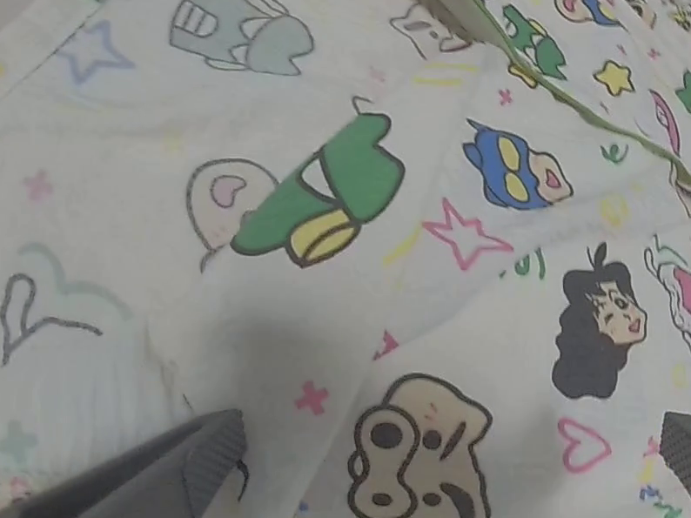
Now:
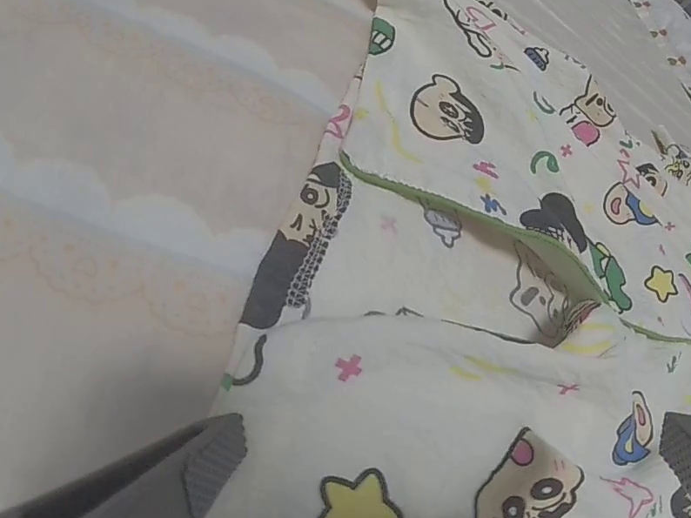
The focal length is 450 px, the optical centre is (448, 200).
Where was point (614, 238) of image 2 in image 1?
[562, 28]
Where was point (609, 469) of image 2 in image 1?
[461, 177]
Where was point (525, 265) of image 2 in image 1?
[422, 5]
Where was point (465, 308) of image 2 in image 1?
[327, 7]
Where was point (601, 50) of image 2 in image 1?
out of view
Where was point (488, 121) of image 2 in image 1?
out of view
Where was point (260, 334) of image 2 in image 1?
out of view
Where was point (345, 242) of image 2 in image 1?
out of view
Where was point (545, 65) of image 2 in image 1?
out of view
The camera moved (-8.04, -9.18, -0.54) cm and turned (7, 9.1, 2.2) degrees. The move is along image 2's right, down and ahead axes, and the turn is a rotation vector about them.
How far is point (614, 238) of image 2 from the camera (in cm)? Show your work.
Same point in image 1: (562, 28)
Lens distortion: too large to triangulate
Depth by eye ≈ 26.5 cm
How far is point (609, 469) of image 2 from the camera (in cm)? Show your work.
Same point in image 1: (461, 177)
Lens distortion: too large to triangulate
Depth by eye ≈ 15.0 cm
